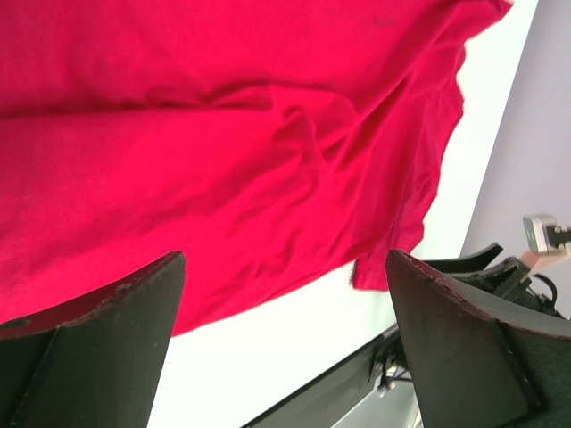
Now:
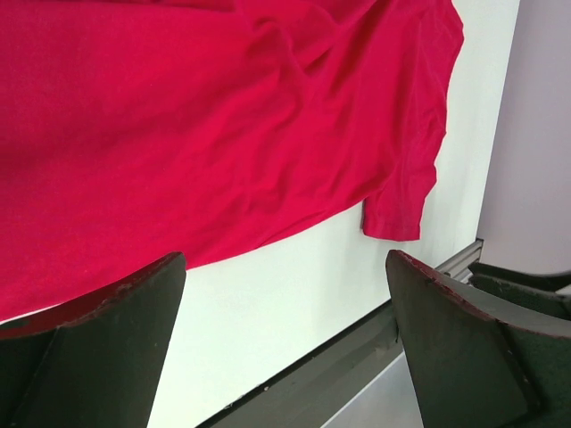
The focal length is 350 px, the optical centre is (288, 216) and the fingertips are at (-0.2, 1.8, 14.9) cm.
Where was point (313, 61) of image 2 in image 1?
[332, 145]
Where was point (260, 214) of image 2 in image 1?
[266, 276]
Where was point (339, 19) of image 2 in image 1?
[360, 109]
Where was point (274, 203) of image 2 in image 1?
[279, 266]
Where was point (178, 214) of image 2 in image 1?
[196, 280]
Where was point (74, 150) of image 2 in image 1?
[117, 233]
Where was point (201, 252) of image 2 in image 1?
[210, 312]
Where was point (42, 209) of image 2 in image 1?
[82, 286]
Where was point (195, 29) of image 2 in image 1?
[235, 124]
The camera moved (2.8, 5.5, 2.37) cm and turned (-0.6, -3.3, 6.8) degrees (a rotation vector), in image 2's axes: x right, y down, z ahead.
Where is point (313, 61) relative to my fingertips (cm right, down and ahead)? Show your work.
Match in image 1: (332, 145)
Lens distortion: small
Corrected for the turn = (332, 145) rotated by (0.6, 3.3, -6.8) degrees = (344, 135)
Shift in y = 135 - 61 = 74 px
Pixels from centre = 135 - 216 = -81 px
Depth = (focal length * move down - pixels from centre * move ahead) / shift = (350 * 5.5 - (-81) * 2.37) / 74 = (1925 - (-191.97)) / 74 = 2116.97 / 74 = 28.6 cm
Right of the camera = (x - centre x) * depth / focal length = (313 - 288) * 28.6 / 350 = 2.0 cm
Down from the camera = (y - centre y) * depth / focal length = (61 - 216) * 28.6 / 350 = -12.7 cm
Offset = (right, down, depth) - fingertips = (2.0, -12.7, 28.6) - (-0.2, 1.8, 14.9) = (2.2, -14.5, 13.7) cm
Between the fingers? no
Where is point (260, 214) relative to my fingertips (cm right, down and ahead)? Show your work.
Match in image 1: (266, 276)
Lens distortion: small
Corrected for the turn = (266, 276) rotated by (0.6, 3.3, -6.8) degrees = (293, 273)
Shift in y = 273 - 214 = 59 px
Pixels from centre = 273 - 216 = 57 px
Depth = (focal length * move down - pixels from centre * move ahead) / shift = (350 * 5.5 - 57 * 2.37) / 59 = (1925 - 135.09) / 59 = 1789.91 / 59 = 30.3 cm
Right of the camera = (x - centre x) * depth / focal length = (260 - 288) * 30.3 / 350 = -2.4 cm
Down from the camera = (y - centre y) * depth / focal length = (214 - 216) * 30.3 / 350 = -0.2 cm
Offset = (right, down, depth) - fingertips = (-2.4, -0.2, 30.3) - (-0.2, 1.8, 14.9) = (-2.2, -2.0, 15.4) cm
Between the fingers? no
